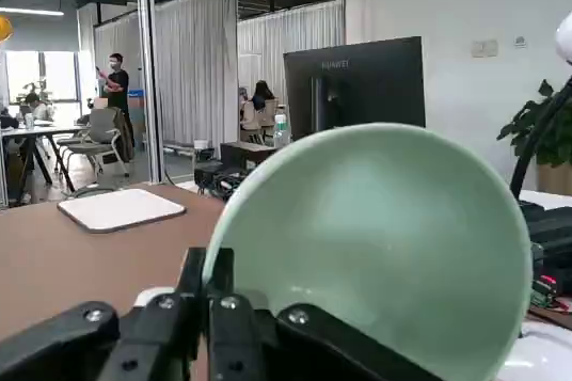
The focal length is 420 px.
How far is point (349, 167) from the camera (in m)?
0.17
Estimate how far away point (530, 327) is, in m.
0.46
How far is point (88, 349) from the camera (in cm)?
9.8
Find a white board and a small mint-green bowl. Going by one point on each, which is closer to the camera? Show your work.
White board: pixel (130, 207), depth ≈ 105.2 cm
Small mint-green bowl: pixel (382, 225), depth ≈ 17.4 cm
Comparison: 17.4 < 105.2
Closer to the camera: small mint-green bowl
